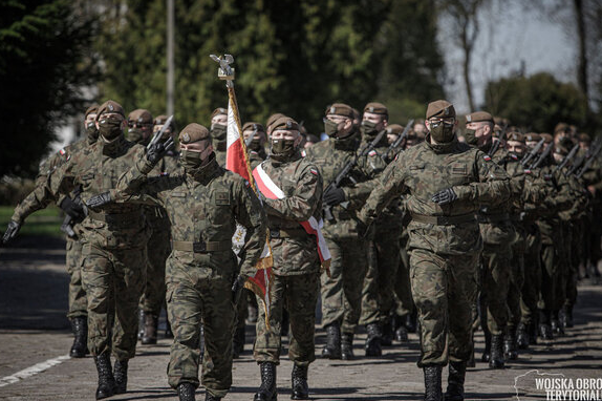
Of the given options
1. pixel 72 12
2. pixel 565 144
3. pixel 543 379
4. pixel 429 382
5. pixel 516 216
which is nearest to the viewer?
pixel 429 382

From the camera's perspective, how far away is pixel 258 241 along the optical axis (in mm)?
15201

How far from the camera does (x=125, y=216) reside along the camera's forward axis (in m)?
18.5

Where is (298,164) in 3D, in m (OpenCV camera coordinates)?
(-0.02, -0.30, 18.14)

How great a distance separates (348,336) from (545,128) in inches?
1912

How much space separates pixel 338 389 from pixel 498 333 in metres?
3.08

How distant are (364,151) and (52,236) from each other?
150 feet

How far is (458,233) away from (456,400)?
1.34m

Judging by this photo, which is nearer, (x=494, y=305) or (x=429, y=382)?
(x=429, y=382)

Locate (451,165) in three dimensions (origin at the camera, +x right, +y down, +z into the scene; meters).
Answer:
(1.19, -0.28, 17.15)

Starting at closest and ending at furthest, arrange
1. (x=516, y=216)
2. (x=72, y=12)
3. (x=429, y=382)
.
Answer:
(x=429, y=382), (x=516, y=216), (x=72, y=12)

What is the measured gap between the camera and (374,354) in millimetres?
22970

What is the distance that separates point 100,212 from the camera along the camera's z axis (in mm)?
18537

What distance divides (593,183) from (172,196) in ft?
72.1

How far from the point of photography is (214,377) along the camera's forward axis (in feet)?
49.1

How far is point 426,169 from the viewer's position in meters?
17.2

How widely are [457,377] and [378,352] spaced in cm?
557

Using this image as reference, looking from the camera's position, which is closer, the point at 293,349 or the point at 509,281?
the point at 293,349

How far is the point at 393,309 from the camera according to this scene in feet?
86.0

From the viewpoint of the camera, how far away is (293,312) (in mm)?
17983

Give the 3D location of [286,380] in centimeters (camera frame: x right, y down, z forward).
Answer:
(-13, 165, 1979)

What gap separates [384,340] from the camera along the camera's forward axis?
25050mm

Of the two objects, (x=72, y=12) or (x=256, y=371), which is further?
(x=72, y=12)
